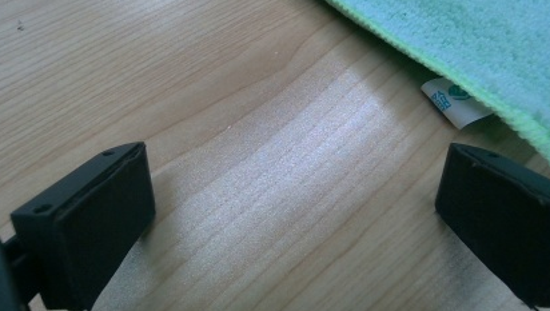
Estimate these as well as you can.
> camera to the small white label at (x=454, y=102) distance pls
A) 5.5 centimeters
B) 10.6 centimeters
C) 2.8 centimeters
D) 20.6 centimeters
B
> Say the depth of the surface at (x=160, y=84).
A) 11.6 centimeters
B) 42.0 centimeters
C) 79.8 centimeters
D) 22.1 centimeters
A
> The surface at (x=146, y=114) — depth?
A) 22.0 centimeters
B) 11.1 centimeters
B
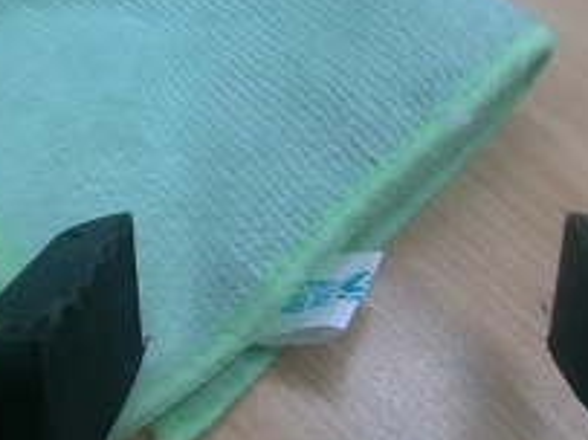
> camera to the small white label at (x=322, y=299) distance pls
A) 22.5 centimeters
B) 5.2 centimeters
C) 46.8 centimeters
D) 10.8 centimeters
D
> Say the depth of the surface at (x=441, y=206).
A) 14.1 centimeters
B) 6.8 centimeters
A
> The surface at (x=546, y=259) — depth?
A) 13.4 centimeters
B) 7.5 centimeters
A
